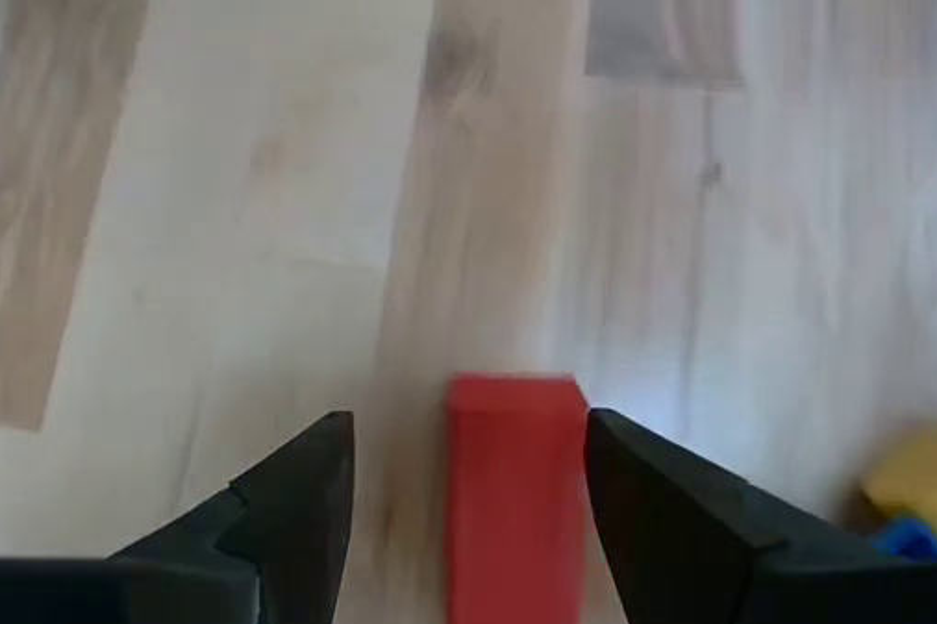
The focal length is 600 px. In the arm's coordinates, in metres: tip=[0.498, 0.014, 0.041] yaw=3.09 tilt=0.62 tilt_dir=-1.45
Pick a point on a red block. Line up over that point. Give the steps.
Red block: pixel (513, 510)
Spot straight below the gripper: (465, 444)
Gap right in the image: about 0.010 m
Gap up in the image: about -0.013 m
Image right, in the arm's axes = (cos(yaw), sin(yaw)) = (cos(3.09), sin(3.09)) = (-0.999, 0.052)
Image up, in the arm's axes = (-sin(yaw), cos(yaw)) = (-0.052, -0.999)
Move = gap right * image right + gap up * image up = 0.010 * (-0.999, 0.052) + (-0.013) * (-0.052, -0.999) = (-0.009, 0.014) m
Target = tip + move = (0.498, 0.014) + (-0.009, 0.014) = (0.489, 0.028) m
Distance to move = sqrt((-0.009)^2 + 0.014^2) = 0.017 m
Lined up to begin with (within 0.02 m)? 0.017 < 0.02, so yes
